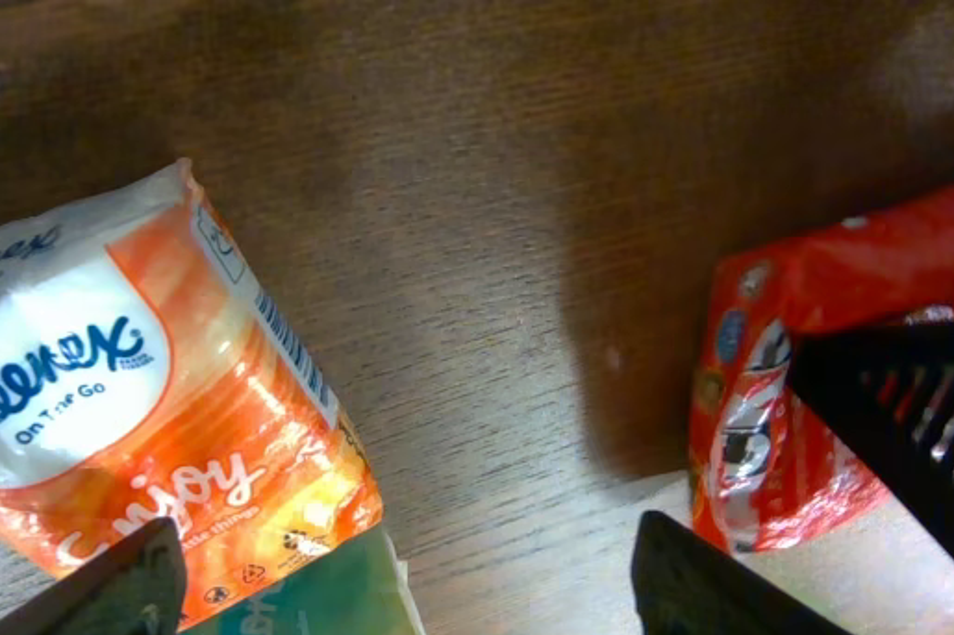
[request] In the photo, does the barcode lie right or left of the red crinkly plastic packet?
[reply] Left
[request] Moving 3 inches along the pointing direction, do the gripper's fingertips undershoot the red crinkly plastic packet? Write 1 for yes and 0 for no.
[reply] 0
